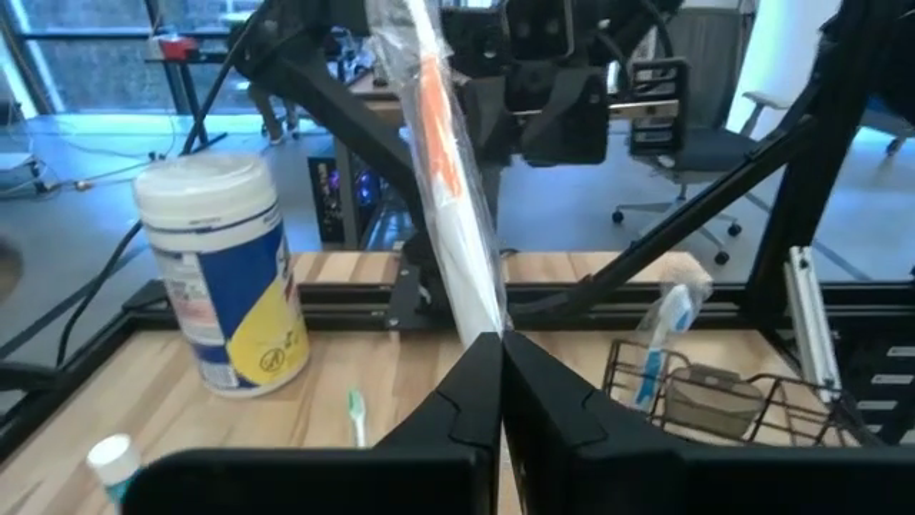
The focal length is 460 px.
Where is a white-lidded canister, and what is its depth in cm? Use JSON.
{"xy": [205, 193], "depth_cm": 35.0}
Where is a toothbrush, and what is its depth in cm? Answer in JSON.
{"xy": [358, 402], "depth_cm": 43.9}
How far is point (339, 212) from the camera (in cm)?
249.3
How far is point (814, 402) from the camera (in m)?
0.43
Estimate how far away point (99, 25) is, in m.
4.21
